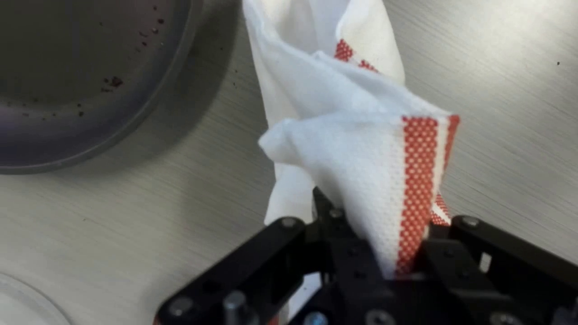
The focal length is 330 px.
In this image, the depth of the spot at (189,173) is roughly 0.296 meters.
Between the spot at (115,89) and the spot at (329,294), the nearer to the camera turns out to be the spot at (329,294).
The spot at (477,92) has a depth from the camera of 0.261 meters.
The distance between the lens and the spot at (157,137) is 0.286 meters.
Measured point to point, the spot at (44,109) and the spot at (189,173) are 0.130 meters apart.
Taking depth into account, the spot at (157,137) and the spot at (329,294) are 0.239 meters apart.
